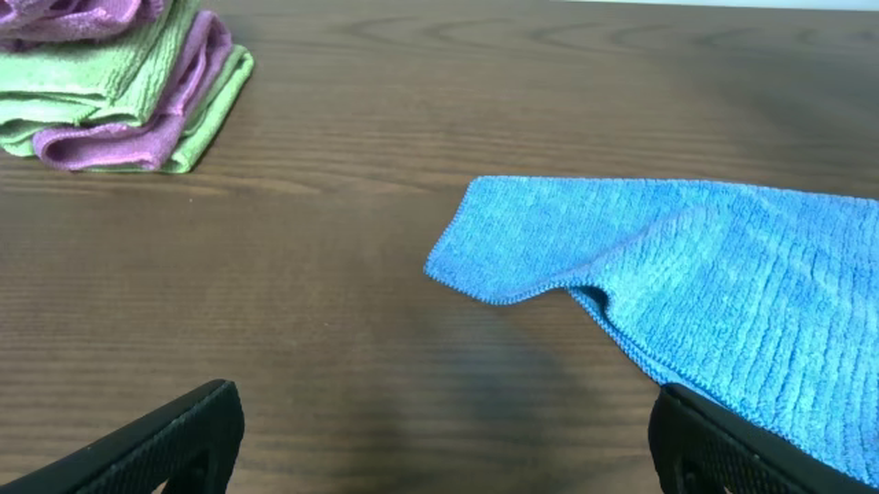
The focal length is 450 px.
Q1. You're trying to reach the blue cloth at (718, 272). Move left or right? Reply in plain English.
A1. Relative to my fingers, the blue cloth at (718, 272) is on my right.

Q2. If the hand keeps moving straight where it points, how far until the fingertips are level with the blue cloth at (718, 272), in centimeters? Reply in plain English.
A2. The remaining forward travel before the fingers are even with the blue cloth at (718, 272) is 16.4 cm.

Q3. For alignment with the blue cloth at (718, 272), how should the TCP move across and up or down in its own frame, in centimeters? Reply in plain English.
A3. In the end effector's frame, pointing the fingers straight at the blue cloth at (718, 272) calls for a shift of 16.7 cm right and 5.9 cm down.

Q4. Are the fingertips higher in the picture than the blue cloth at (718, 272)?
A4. No.

